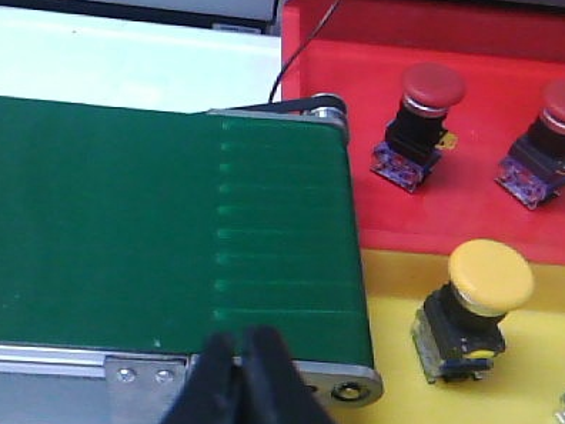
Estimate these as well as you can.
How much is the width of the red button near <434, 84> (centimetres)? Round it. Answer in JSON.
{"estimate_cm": 3}
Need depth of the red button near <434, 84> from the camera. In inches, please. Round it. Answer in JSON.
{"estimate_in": 16}
